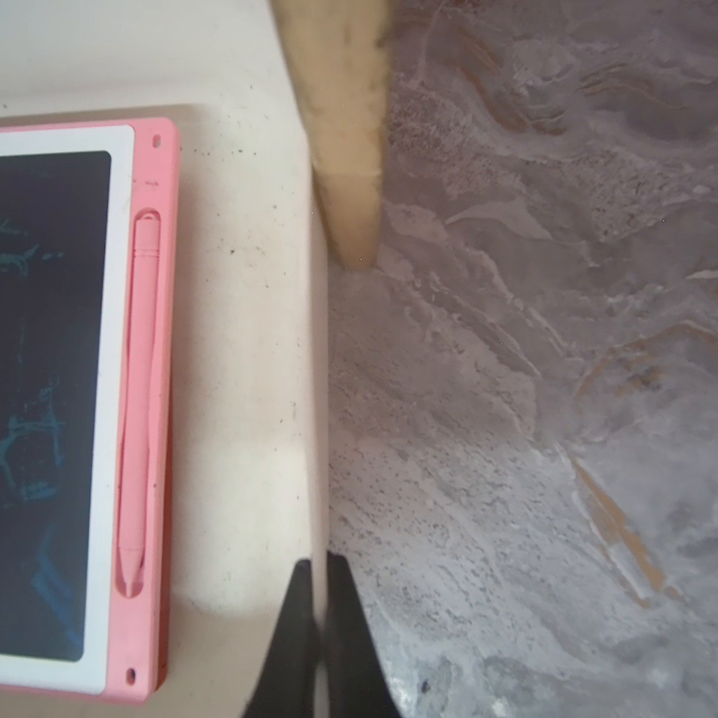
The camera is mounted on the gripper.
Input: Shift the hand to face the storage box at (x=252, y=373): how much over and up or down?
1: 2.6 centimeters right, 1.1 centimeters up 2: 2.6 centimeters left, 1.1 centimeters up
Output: 2
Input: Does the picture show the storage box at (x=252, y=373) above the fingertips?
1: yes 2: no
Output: 1
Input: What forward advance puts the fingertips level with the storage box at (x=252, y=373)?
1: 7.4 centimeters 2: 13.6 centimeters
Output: 1
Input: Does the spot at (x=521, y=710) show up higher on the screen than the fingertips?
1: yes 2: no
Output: 2
